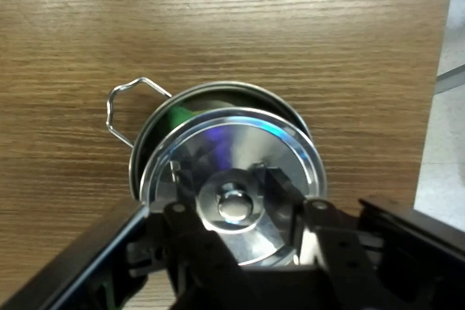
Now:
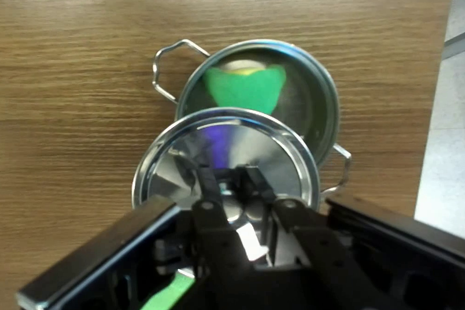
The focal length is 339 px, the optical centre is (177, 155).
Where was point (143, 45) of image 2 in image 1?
[101, 80]
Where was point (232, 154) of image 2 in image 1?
moved
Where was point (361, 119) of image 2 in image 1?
[343, 171]
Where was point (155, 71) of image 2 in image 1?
[109, 110]
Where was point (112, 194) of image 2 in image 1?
[61, 243]
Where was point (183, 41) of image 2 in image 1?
[142, 78]
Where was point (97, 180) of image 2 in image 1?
[47, 226]
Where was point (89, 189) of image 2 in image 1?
[38, 236]
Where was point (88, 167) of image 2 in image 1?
[36, 212]
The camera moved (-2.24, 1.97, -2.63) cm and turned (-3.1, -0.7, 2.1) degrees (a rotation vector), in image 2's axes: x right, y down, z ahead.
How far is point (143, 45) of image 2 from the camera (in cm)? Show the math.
Match in image 1: (101, 80)
Lens distortion: small
Corrected for the turn = (101, 80) rotated by (3.1, 0.7, -2.1) degrees = (101, 64)
Shift in x = 101 − 143 = -42 px
Pixels from centre = 101 − 177 = -76 px
Depth = (focal length × move right − pixels from centre × move ahead) ÷ shift = (339 × (-2.24) − (-76) × (-2.63)) ÷ (-42) = (-759.36 − 199.88) ÷ (-42) = -959.24 ÷ (-42) = 22.8 cm
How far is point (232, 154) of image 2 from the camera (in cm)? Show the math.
Match in image 1: it moved, so can't triangulate
Estimated depth ≈ 18.0 cm
